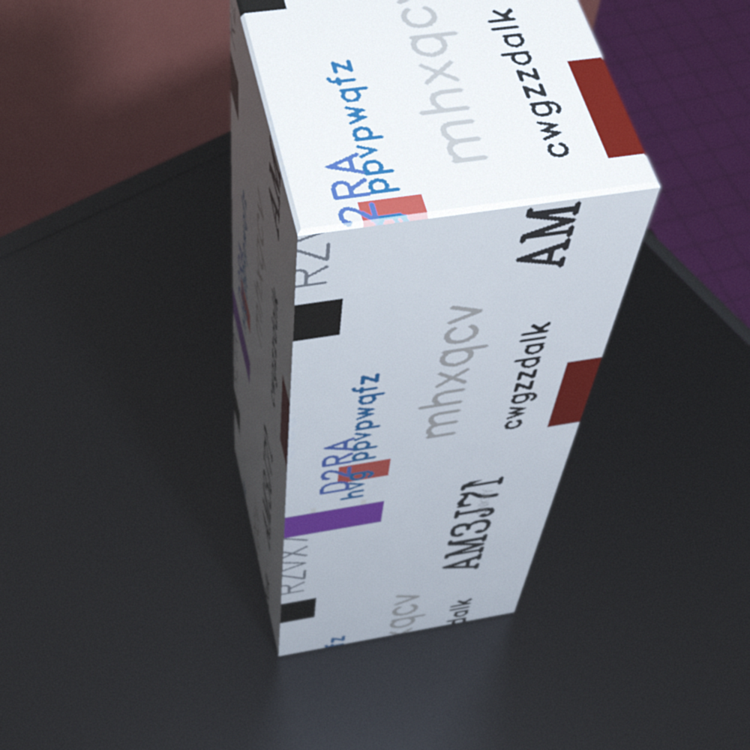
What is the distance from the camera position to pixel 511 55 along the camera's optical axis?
11.92 inches

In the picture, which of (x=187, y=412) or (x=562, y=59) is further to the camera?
(x=187, y=412)

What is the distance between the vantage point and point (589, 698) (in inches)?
16.89

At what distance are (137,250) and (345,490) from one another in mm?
184

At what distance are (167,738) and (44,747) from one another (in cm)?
3.4

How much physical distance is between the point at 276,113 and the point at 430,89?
0.103 feet

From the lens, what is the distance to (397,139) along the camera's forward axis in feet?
0.943

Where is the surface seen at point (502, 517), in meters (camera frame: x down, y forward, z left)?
(0.037, 0.388, -0.033)

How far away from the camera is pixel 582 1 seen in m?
0.941

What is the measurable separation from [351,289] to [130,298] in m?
0.222

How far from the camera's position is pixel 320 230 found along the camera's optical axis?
274 millimetres

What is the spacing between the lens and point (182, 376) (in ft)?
1.581

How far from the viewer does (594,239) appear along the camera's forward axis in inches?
11.63

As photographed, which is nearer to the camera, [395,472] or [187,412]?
[395,472]

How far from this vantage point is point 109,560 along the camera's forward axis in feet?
1.453

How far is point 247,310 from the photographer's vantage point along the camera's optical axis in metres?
0.373

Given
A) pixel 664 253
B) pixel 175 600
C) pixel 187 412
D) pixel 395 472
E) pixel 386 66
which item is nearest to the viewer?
pixel 386 66

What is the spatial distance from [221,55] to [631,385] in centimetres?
45.6

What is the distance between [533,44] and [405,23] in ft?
0.088

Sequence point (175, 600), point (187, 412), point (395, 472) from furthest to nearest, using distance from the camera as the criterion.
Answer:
point (187, 412)
point (175, 600)
point (395, 472)

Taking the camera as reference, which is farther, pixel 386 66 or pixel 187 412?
pixel 187 412

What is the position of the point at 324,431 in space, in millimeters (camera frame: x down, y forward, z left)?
(13, 332, 11)

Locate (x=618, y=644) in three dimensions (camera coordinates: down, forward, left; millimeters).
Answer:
(80, 439, -72)
